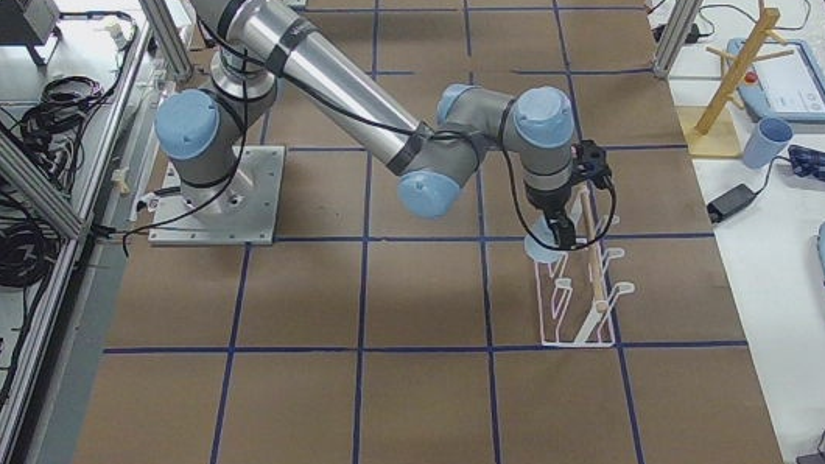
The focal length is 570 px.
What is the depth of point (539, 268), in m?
1.137
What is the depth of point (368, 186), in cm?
124.6
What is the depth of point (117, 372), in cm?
103.8
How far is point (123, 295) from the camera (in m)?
1.117
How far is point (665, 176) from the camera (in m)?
1.255
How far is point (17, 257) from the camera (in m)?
1.937
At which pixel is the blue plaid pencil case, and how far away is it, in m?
(814, 165), 1.314 m
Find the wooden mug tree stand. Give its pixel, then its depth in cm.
(715, 130), 140.0 cm
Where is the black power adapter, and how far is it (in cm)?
(729, 203), 128.3 cm
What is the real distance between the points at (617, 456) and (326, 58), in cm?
77.2
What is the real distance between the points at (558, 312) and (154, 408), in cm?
74.3
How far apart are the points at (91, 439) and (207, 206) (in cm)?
47.3
